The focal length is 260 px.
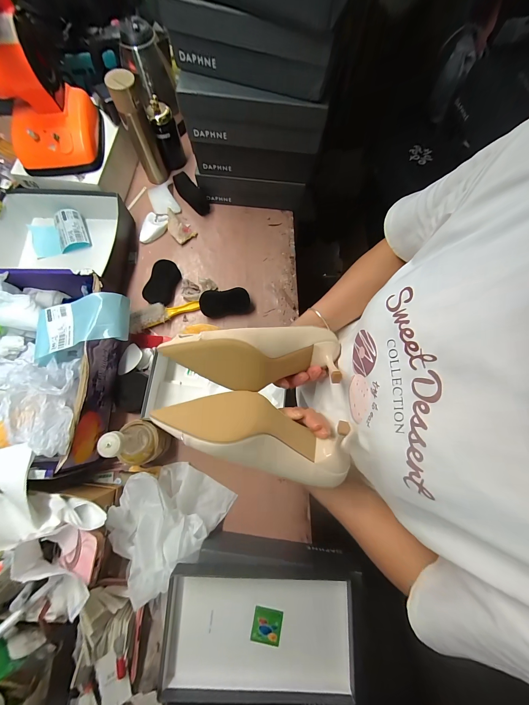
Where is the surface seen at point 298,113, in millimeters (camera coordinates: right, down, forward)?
(67, -475, 510)

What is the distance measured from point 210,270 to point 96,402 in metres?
0.426

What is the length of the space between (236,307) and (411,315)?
48.0 centimetres

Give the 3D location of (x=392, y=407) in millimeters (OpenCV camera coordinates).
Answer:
(127, 54, 253)

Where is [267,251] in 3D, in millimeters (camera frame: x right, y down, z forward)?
(9, -287, 726)

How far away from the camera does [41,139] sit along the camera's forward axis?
22.99 inches

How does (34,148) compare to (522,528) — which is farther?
(34,148)

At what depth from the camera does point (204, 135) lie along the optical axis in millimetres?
564

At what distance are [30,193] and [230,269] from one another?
1.742ft

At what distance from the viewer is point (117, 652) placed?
44.5 centimetres

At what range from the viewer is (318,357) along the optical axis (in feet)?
1.173

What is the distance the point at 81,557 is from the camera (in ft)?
1.384

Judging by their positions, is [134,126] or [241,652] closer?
[241,652]

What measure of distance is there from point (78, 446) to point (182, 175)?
71.2cm

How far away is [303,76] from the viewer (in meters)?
0.460

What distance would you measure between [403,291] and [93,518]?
0.583m

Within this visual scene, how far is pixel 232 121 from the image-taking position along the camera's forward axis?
52.9 centimetres

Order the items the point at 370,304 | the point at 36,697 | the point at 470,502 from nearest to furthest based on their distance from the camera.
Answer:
the point at 470,502 < the point at 370,304 < the point at 36,697

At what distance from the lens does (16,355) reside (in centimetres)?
54.4

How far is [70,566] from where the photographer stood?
0.429 m

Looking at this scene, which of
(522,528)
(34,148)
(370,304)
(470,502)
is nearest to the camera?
(522,528)

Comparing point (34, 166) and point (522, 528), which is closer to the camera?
point (522, 528)

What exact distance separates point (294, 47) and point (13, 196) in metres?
0.734
